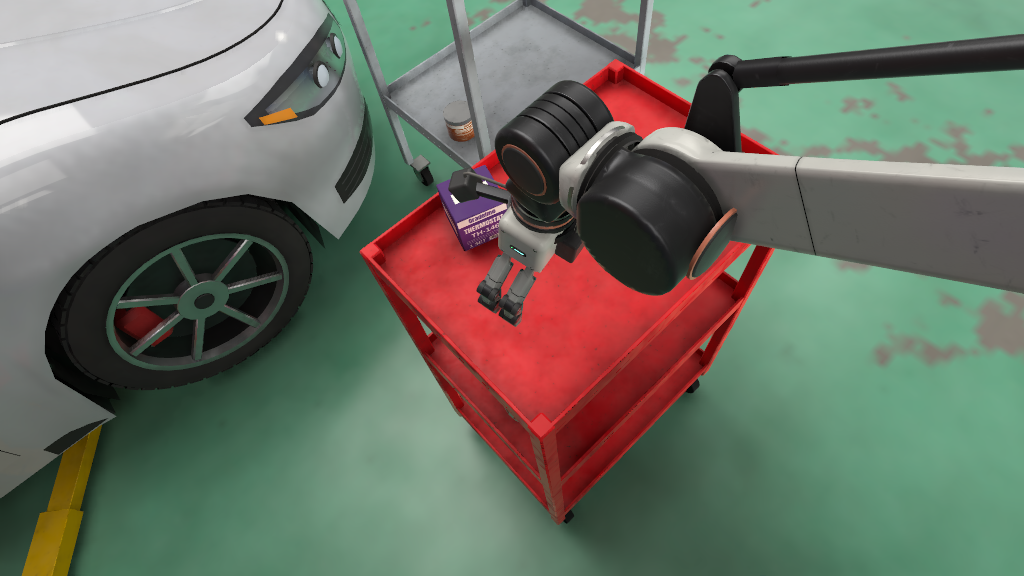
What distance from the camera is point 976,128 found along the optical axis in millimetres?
2087

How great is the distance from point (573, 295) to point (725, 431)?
1.02 metres

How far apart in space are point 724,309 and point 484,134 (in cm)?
72.3

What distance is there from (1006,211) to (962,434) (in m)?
1.74

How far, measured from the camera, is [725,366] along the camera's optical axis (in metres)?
1.74

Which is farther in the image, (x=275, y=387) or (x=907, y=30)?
(x=907, y=30)

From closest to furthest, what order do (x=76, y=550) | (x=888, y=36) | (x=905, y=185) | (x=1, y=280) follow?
(x=905, y=185)
(x=1, y=280)
(x=76, y=550)
(x=888, y=36)

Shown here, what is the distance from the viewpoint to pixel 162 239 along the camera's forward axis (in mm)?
1399

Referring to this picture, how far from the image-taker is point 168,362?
167.8cm

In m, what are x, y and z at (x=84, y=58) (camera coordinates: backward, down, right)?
(-1.338, -0.539, -1.004)

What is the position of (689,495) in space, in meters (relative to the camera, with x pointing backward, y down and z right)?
(-1.566, 0.570, 0.488)

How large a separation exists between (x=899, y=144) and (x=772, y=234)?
86.15 inches

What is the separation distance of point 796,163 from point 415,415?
1579 mm

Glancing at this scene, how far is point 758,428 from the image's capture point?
1636 mm

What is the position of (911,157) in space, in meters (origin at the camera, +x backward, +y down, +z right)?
(-2.051, -0.470, 1.438)

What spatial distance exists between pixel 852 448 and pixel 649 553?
64.2 cm

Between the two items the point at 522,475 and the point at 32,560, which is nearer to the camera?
the point at 522,475

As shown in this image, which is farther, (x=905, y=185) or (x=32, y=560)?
(x=32, y=560)

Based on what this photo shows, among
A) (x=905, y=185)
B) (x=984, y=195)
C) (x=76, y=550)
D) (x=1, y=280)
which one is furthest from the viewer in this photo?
(x=76, y=550)

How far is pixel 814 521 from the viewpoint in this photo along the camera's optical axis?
1.50m

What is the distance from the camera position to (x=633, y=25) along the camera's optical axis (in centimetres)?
255.3

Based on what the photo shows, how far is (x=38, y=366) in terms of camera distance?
4.453 ft

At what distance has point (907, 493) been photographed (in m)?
1.52
